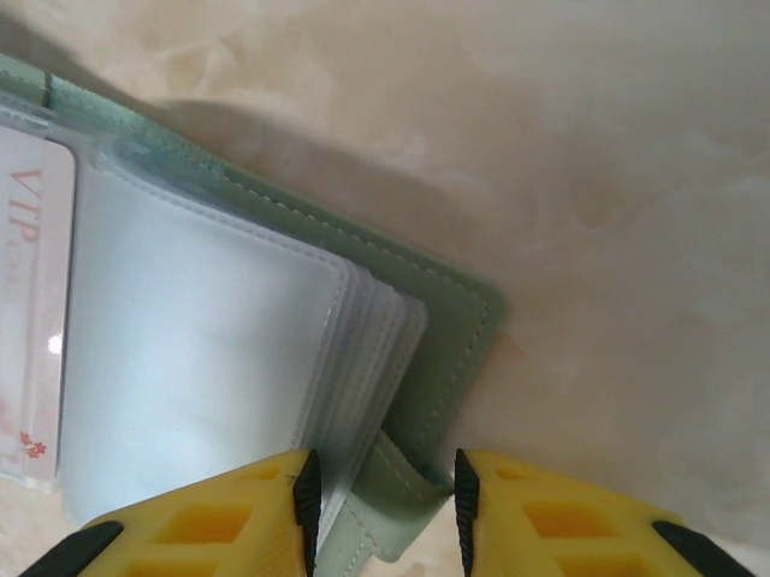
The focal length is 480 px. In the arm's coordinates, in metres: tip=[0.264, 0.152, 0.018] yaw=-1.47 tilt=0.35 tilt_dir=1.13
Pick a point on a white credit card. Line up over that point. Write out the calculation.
White credit card: pixel (36, 165)
Going straight down, the gripper lands at: (388, 472)
Gap right in the picture ≈ -0.068 m
Gap up in the picture ≈ 0.059 m
Picture right, in the arm's axes = (cos(yaw), sin(yaw)) = (cos(-1.47), sin(-1.47)) = (0.101, -0.995)
Picture up, in the arm's axes = (-sin(yaw), cos(yaw)) = (0.995, 0.101)
Move = gap right × picture right + gap up × picture up = -0.068 × (0.101, -0.995) + 0.059 × (0.995, 0.101) = (0.052, 0.074) m
Target = tip + move = (0.264, 0.152) + (0.052, 0.074) = (0.316, 0.226) m
Length of the move = √(0.052² + 0.074²) = 0.090 m
Already lined up (within 0.02 m)? 0.090 ≥ 0.02, so no
